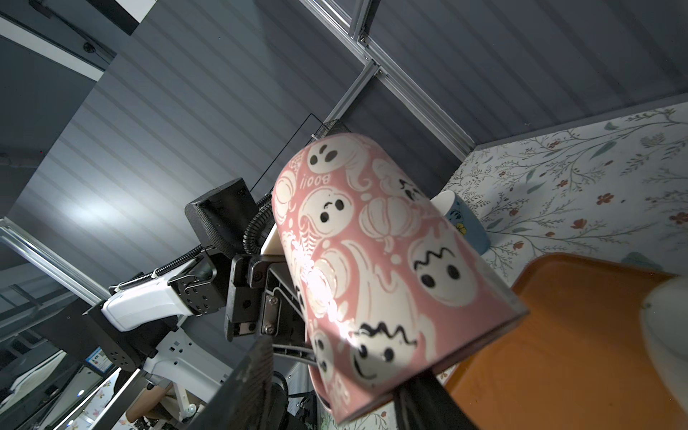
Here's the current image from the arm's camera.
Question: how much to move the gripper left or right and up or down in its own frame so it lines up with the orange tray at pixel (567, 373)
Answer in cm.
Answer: 21.7 centimeters to the right, then 13.9 centimeters down

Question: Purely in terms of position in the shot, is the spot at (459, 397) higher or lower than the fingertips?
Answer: lower

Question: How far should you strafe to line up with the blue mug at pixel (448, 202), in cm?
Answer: 18.5 centimeters to the right

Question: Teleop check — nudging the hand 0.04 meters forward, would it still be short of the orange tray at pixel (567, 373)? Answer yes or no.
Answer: yes

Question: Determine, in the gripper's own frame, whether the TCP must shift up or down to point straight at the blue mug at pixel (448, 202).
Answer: down

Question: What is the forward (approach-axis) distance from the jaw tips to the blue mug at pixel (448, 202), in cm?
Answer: 29.9 centimeters

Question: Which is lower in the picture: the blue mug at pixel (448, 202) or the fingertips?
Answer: the fingertips

